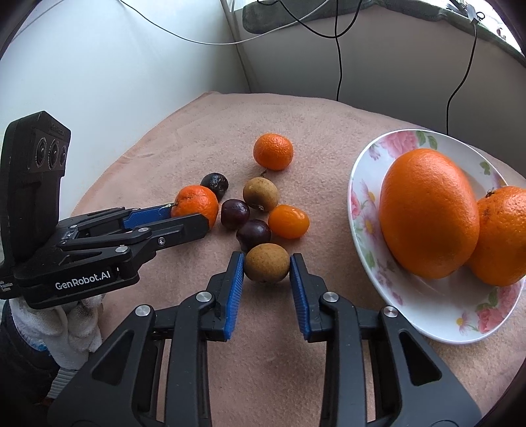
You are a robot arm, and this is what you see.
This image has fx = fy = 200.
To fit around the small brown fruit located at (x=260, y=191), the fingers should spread 2.9 cm.
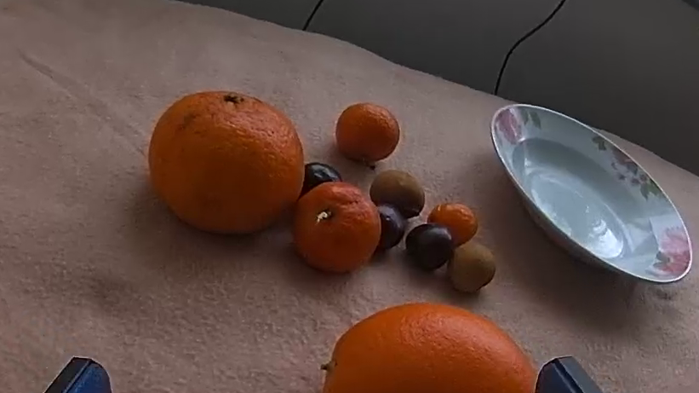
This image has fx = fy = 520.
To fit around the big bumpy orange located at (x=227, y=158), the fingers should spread 7.0 cm.
